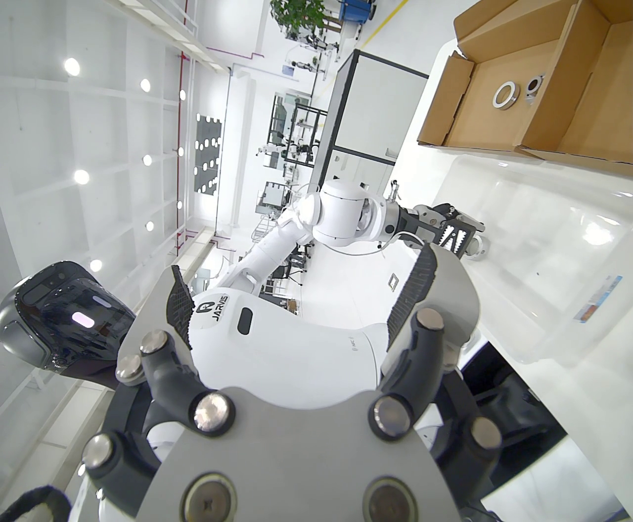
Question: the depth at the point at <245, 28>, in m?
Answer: 4.69 m

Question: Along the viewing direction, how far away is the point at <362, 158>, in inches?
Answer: 41 in

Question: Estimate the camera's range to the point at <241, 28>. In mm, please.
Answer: 4709 mm

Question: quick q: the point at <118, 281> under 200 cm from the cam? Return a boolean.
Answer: false

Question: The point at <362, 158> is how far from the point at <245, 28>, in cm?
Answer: 582 cm

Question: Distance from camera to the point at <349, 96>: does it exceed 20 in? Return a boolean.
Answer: true

